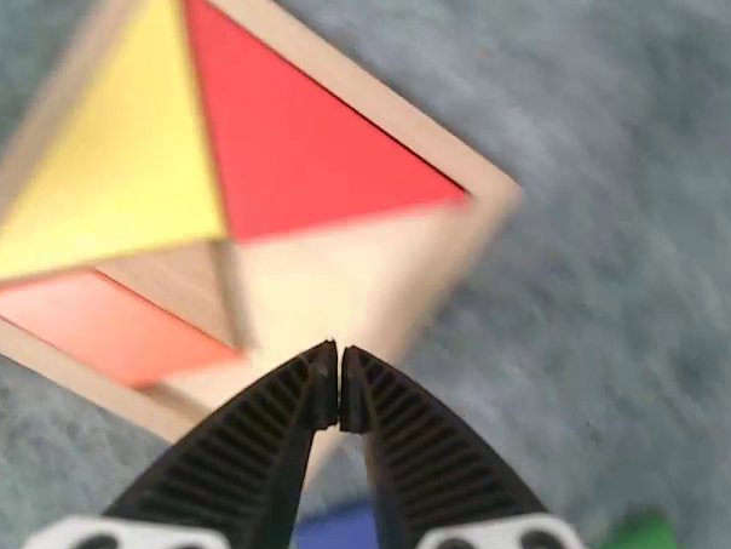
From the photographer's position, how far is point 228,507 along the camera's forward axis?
8.2cm

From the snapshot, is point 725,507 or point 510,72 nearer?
point 510,72

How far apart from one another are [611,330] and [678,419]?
42mm

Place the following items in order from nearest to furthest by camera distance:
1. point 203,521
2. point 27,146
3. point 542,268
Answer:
point 203,521 → point 27,146 → point 542,268

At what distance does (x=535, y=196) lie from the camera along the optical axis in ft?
0.554

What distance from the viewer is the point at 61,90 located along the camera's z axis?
0.481ft

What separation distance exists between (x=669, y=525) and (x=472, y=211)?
136mm

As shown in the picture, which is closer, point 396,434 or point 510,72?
point 396,434

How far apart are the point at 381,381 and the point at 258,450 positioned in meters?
0.031

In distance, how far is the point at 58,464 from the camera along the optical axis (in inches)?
6.75

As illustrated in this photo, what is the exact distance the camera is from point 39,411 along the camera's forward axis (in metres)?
0.168

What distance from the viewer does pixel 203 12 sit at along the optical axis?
0.470 feet

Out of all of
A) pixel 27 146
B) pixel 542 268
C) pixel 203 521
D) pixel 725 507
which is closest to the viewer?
pixel 203 521

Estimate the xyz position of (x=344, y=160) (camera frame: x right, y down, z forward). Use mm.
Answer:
(-6, -32, 154)

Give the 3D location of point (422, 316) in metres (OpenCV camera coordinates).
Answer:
(0.018, 0.013, 0.172)

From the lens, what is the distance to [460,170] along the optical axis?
158 mm

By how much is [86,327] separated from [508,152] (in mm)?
134

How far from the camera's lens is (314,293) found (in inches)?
6.57

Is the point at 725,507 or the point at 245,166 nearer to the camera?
the point at 245,166

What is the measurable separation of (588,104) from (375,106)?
65mm

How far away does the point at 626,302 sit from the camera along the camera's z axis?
17.9 centimetres

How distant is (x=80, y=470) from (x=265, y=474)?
0.115 metres

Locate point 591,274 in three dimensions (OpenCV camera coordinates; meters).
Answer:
(0.072, 0.000, 0.176)
